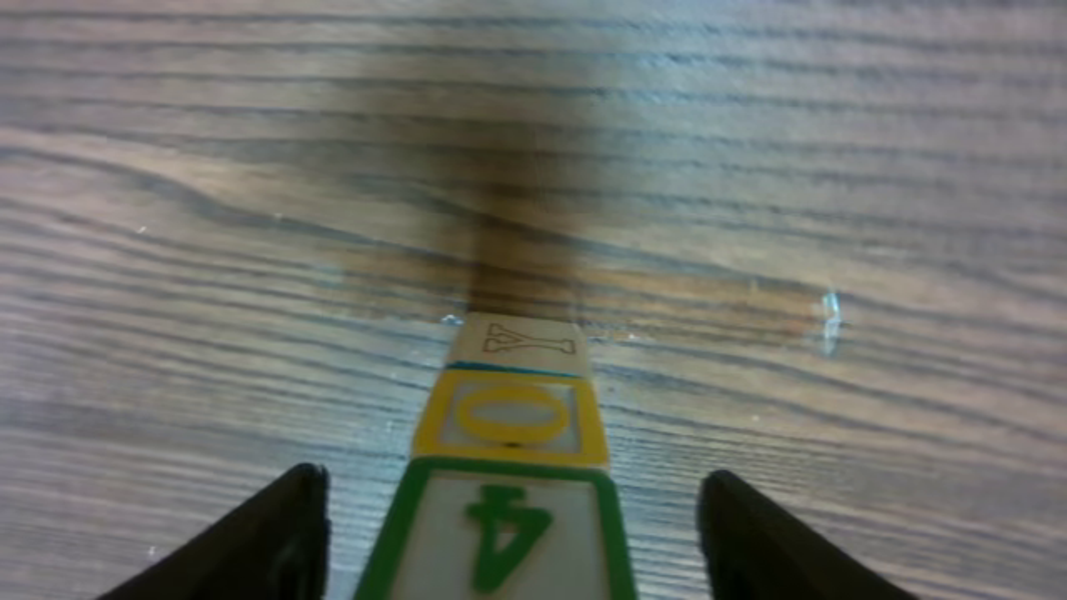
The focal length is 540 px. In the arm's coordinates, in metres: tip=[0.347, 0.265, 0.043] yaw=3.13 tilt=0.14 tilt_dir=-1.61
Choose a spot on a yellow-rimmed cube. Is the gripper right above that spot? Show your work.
Yellow-rimmed cube: at (520, 417)
Where the gripper would land: (528, 379)
Offset right in the image ≈ -0.001 m
Offset up in the image ≈ 0.015 m, after correcting for the viewing angle (in raw pixels, the point is below the landing spot)
Image right, in the arm's axes = (cos(yaw), sin(yaw)) = (cos(3.13), sin(3.13)) = (-1.000, 0.012)
Image up, in the arm's axes = (-sin(yaw), cos(yaw)) = (-0.012, -1.000)
Move = offset right × image right + offset up × image up = -0.001 × (-1.000, 0.012) + 0.015 × (-0.012, -1.000) = (0.001, -0.015) m
New position = tip + move = (0.347, 0.265) + (0.001, -0.015) = (0.348, 0.250) m
Distance to move = √(0.001² + (-0.015)²) = 0.015 m
Lined up (within 0.02 m)? 0.015 < 0.02, so yes
